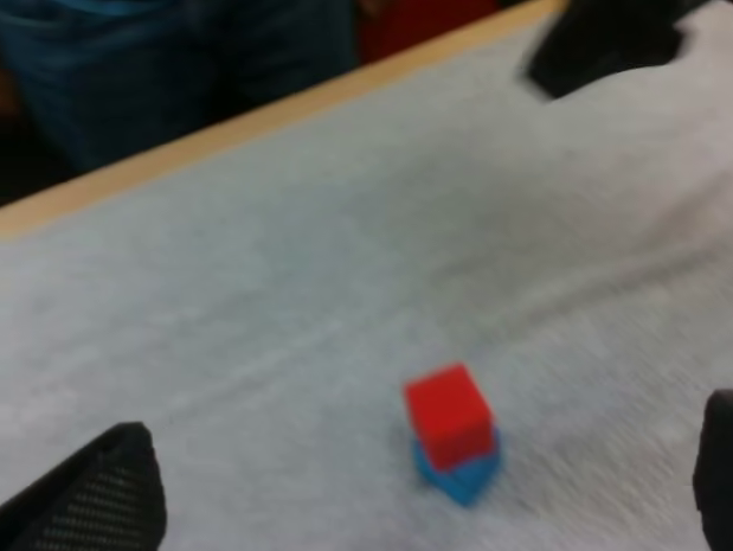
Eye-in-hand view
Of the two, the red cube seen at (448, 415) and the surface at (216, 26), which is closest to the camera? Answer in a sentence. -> Of the red cube seen at (448, 415) and the surface at (216, 26), nearest the camera position is the red cube seen at (448, 415).
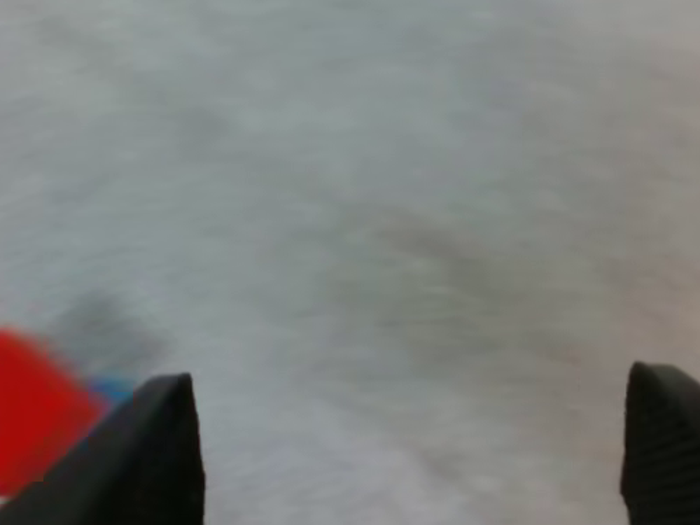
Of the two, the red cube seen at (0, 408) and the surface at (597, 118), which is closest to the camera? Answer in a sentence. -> Of the red cube seen at (0, 408) and the surface at (597, 118), nearest the camera position is the red cube seen at (0, 408).
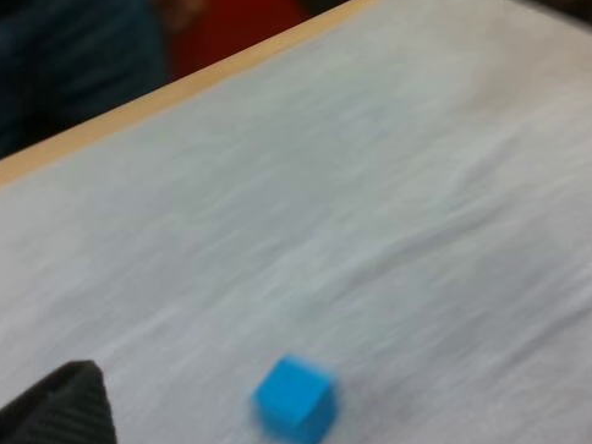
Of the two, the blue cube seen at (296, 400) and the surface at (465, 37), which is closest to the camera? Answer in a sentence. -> Of the blue cube seen at (296, 400) and the surface at (465, 37), nearest the camera position is the blue cube seen at (296, 400).
